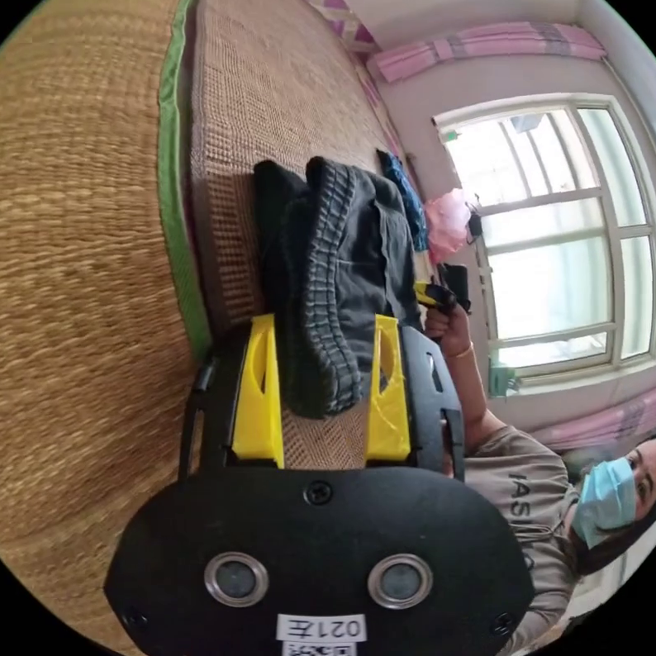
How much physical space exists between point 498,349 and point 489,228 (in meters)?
1.032

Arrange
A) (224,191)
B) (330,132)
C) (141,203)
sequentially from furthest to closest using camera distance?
(330,132)
(224,191)
(141,203)

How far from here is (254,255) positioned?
0.205 meters

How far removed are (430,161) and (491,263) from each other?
94.4 centimetres

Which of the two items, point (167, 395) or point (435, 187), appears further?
point (435, 187)

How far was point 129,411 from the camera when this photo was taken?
10.5 centimetres

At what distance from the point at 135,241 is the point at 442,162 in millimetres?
2006

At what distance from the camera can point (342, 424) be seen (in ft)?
1.033

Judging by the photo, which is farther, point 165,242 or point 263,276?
point 263,276

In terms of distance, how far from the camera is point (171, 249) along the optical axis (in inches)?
5.41

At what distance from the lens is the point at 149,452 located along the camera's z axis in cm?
11.0

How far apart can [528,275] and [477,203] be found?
2.378 feet

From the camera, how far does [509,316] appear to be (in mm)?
1628

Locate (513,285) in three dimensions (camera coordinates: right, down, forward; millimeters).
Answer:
(1535, -329, 1544)

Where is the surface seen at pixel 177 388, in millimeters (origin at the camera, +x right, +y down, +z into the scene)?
(-101, 42, 135)

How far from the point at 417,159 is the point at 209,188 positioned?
189.0 centimetres

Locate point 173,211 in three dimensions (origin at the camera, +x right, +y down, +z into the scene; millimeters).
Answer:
(-116, -85, 137)

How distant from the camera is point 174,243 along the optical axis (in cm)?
14.0

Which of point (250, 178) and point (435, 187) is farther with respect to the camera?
point (435, 187)

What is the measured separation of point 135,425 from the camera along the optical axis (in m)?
0.107

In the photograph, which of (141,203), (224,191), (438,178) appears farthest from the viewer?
(438,178)

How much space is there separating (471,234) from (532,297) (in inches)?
30.83

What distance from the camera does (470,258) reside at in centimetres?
156.9
